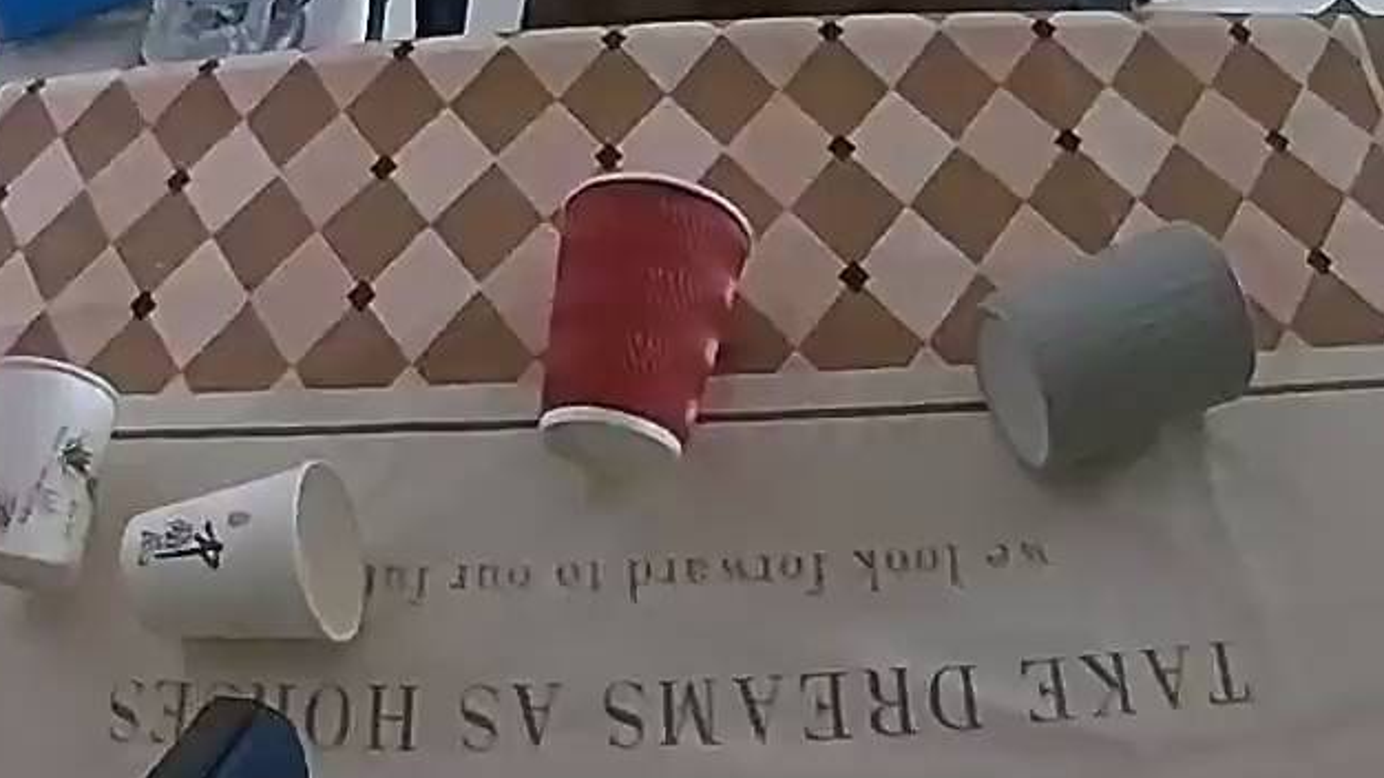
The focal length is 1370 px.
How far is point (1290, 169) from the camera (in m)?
0.720
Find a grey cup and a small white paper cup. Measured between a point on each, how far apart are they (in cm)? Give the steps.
Grey cup: at (1091, 359), depth ≈ 55.0 cm
Small white paper cup: at (34, 418), depth ≈ 51.1 cm
Gap in the image plane ≈ 45.4 cm
Depth gap = 55.0 - 51.1 = 3.9 cm
Total distance = sqrt(gap in the image plane^2 + depth gap^2) = sqrt(45.4^2 + 3.9^2) = 45.6 cm
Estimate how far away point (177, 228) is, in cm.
65.3
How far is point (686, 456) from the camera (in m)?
0.596
